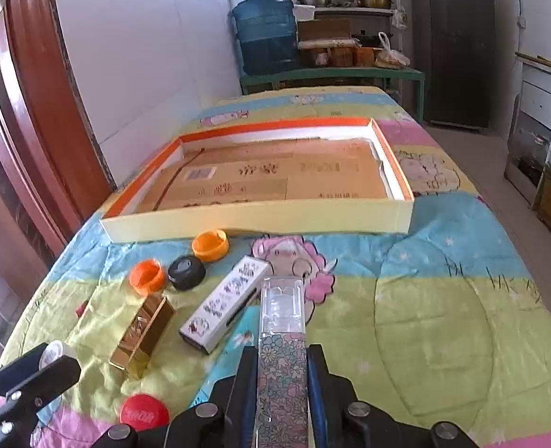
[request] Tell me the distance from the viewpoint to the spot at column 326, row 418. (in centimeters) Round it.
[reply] approx. 6 cm
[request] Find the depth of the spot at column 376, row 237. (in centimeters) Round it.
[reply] approx. 23 cm
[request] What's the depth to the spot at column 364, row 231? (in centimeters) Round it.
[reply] approx. 23 cm
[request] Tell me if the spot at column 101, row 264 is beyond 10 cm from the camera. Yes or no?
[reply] yes
